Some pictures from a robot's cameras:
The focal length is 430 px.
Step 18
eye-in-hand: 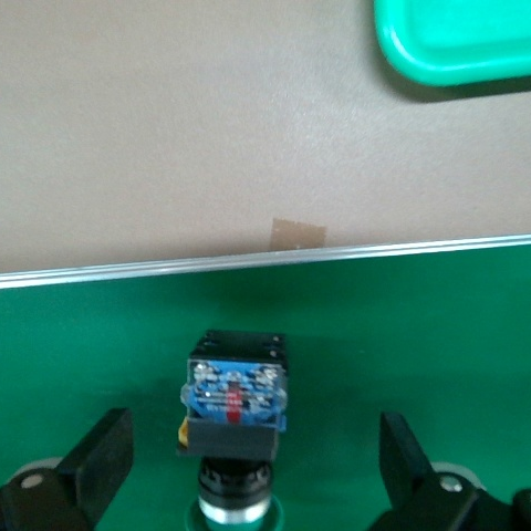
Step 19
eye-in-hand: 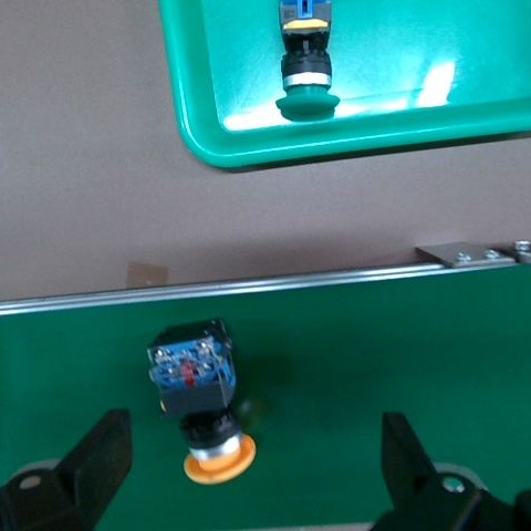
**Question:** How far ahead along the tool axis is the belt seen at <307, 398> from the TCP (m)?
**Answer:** Approximately 0.071 meters.

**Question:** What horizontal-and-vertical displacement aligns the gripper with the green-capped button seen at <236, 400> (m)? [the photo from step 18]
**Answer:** Go 0.007 meters left and 0.018 meters up.

